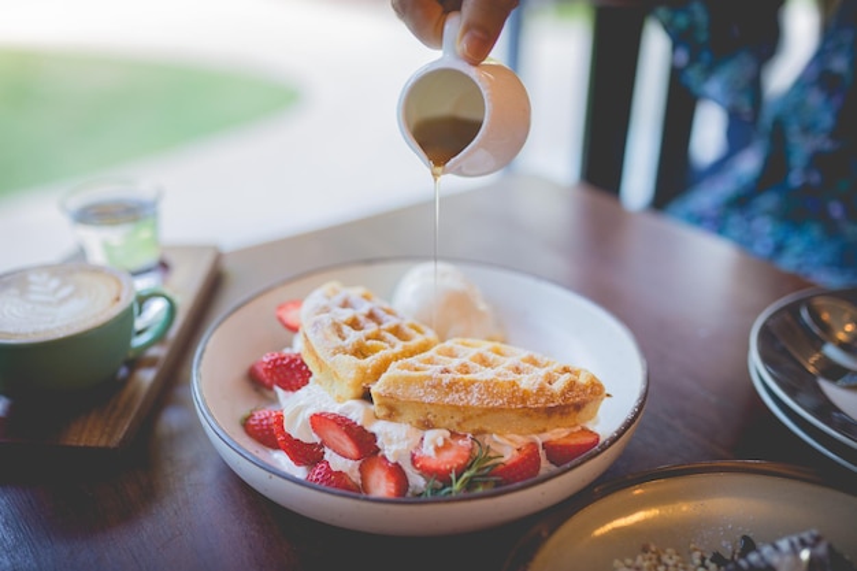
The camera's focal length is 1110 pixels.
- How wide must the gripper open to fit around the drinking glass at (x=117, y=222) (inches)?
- 2.5 inches
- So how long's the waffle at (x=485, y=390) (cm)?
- Around 10.7 centimetres, longest side.
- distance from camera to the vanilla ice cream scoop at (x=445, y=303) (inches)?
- The camera is 24.5 inches from the vanilla ice cream scoop at (x=445, y=303).
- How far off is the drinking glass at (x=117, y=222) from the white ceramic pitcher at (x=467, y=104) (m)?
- Best guess: 0.250 metres.
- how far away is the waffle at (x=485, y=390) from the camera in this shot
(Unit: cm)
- The depth is 51.3 centimetres.
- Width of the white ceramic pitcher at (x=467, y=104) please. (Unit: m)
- About 0.063 metres, judging by the image.
